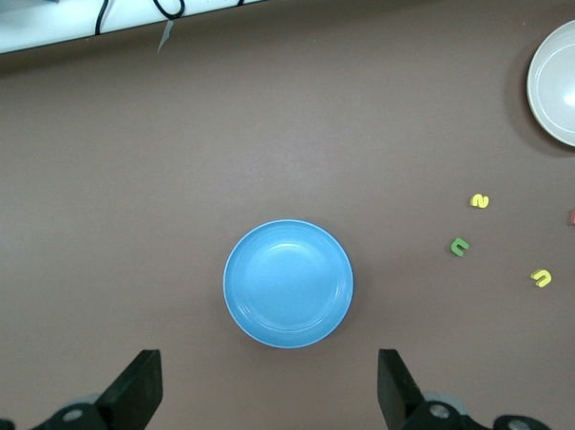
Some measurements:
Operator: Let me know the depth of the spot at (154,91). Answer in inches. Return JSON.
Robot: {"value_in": 23.0}
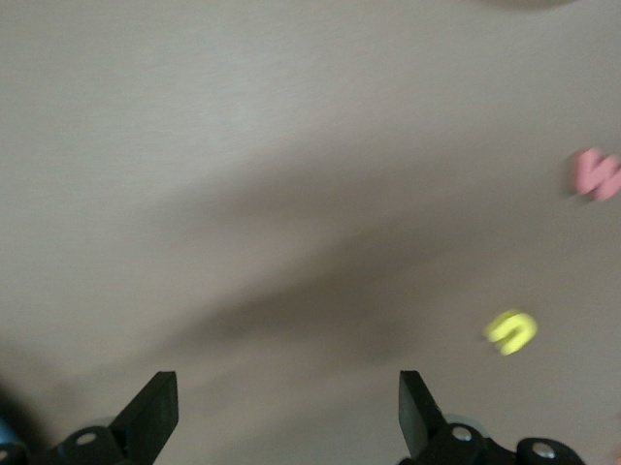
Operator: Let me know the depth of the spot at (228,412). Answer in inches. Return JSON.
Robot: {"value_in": 9.5}
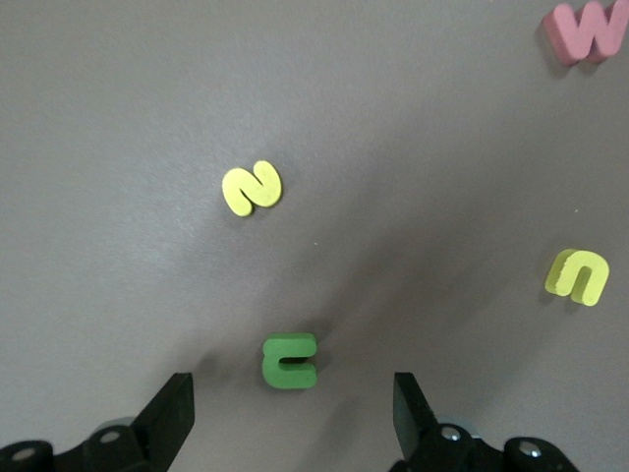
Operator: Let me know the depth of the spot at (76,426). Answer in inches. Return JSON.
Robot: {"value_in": 6.7}
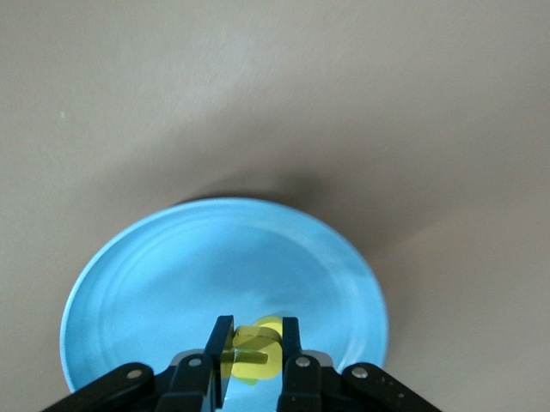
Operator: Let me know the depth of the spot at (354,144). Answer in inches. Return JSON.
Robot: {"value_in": 8.0}
